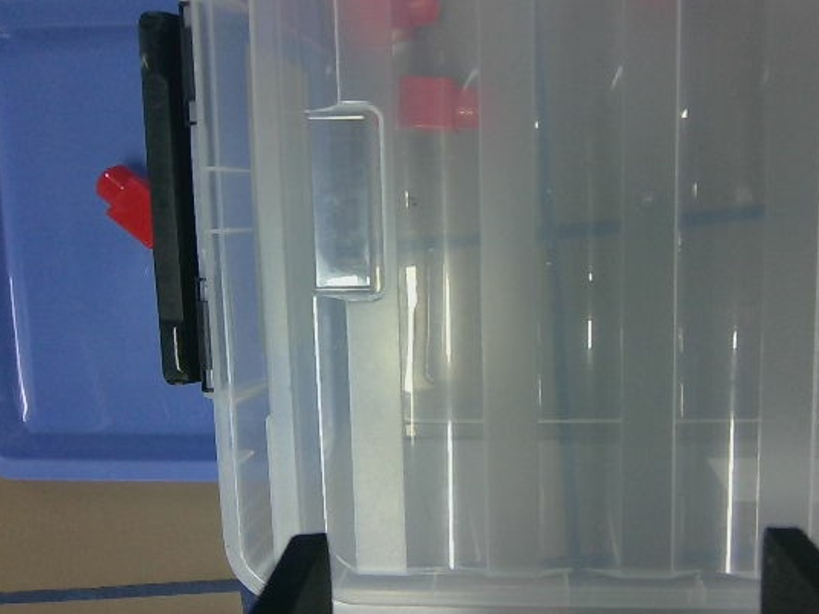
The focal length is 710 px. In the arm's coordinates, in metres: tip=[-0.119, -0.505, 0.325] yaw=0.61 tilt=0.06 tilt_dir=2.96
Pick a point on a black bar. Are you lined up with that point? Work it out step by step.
Black bar: pixel (167, 197)
Going straight down, the gripper lands at: (528, 342)
Gap right in the picture ≈ -0.167 m
Gap up in the picture ≈ 0.091 m
Picture right, in the arm's axes = (cos(yaw), sin(yaw)) = (cos(0.61), sin(0.61)) = (0.820, 0.573)
Picture up, in the arm's axes = (-sin(yaw), cos(yaw)) = (-0.573, 0.820)
Move = gap right × picture right + gap up × picture up = -0.167 × (0.820, 0.573) + 0.091 × (-0.573, 0.820) = (-0.189, -0.021) m
Goal = tip + move = (-0.119, -0.505) + (-0.189, -0.021) = (-0.308, -0.526) m
Distance to move = √((-0.189)² + (-0.021)²) = 0.190 m
Lined up (within 0.02 m)? 0.190 ≥ 0.02, so no
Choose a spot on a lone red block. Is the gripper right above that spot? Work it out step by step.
Lone red block: pixel (129, 200)
Going straight down, the gripper lands at: (528, 342)
Gap right in the picture ≈ -0.251 m
Gap up in the picture ≈ 0.097 m
Picture right, in the arm's axes = (cos(yaw), sin(yaw)) = (cos(0.61), sin(0.61)) = (0.820, 0.573)
Picture up, in the arm's axes = (-sin(yaw), cos(yaw)) = (-0.573, 0.820)
Move = gap right × picture right + gap up × picture up = -0.251 × (0.820, 0.573) + 0.097 × (-0.573, 0.820) = (-0.261, -0.064) m
Goal = tip + move = (-0.119, -0.505) + (-0.261, -0.064) = (-0.380, -0.569) m
Distance to move = √((-0.261)² + (-0.064)²) = 0.269 m
Lined up (within 0.02 m)? 0.269 ≥ 0.02, so no
